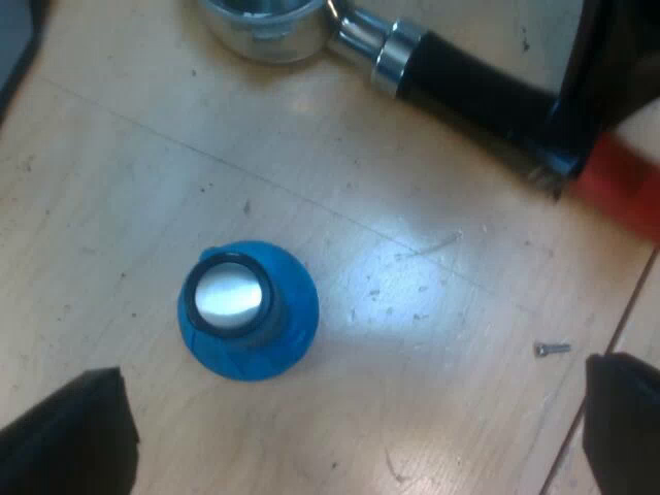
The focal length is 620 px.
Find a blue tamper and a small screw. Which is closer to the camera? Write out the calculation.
Blue tamper: pixel (249, 299), depth: about 16.9 cm
Small screw: pixel (541, 350), depth: about 23.8 cm
Comparison: 16.9 < 23.8
Answer: blue tamper
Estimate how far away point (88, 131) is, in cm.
23.8
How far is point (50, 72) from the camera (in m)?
0.24
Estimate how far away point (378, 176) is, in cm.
24.3
